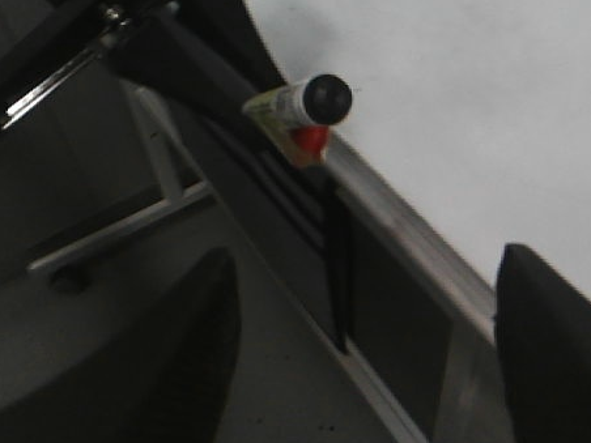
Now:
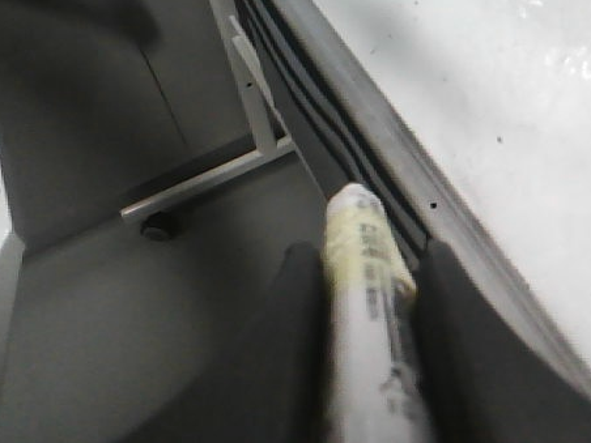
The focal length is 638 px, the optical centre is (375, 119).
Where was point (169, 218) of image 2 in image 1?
[76, 273]
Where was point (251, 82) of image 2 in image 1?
[156, 132]
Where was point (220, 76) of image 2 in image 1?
[128, 125]
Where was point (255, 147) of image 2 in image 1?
[162, 197]
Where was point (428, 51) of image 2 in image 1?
[306, 39]
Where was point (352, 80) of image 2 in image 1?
hidden
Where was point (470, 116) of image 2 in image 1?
hidden
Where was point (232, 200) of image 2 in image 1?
[141, 251]
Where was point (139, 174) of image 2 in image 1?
[45, 228]
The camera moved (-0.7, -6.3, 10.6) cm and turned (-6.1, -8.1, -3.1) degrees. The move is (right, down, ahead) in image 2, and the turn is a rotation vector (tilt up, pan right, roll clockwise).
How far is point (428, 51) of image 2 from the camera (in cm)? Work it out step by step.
Match in image 1: (306, 39)
Lens distortion: small
Corrected for the turn = (306, 39) rotated by (6.1, 8.1, 3.1) degrees = (402, -32)
Disparity in y = -32 − 51 = -83 px
Pixels from centre = -32 − 119 = -151 px
Depth = (focal length × move down − pixels from centre × move ahead) ÷ disparity = (638 × (-6.3) − (-151) × 10.6) ÷ (-83) = (-4019.4 − (-1600.6)) ÷ (-83) = -2418.8 ÷ (-83) = 29.1 cm
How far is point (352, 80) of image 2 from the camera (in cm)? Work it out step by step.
Match in image 1: hidden, so can't triangulate
Depth ≈ 32.4 cm
